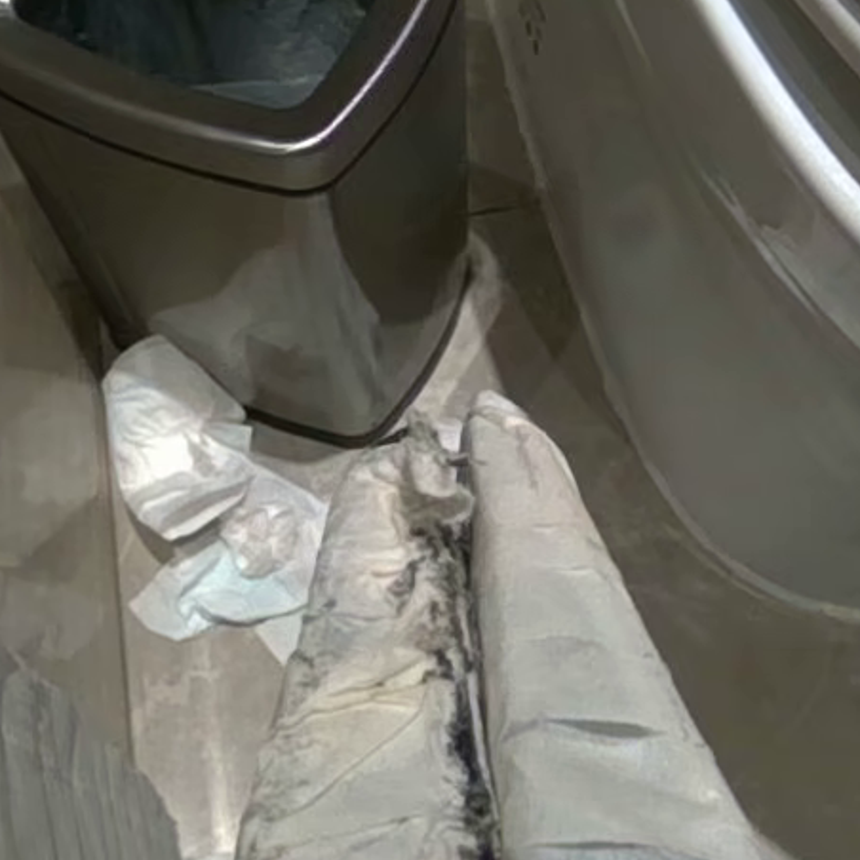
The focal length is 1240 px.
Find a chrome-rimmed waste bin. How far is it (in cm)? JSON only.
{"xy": [240, 115], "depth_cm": 52.7}
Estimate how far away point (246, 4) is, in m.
0.652
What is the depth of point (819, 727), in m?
0.697
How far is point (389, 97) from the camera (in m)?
0.554
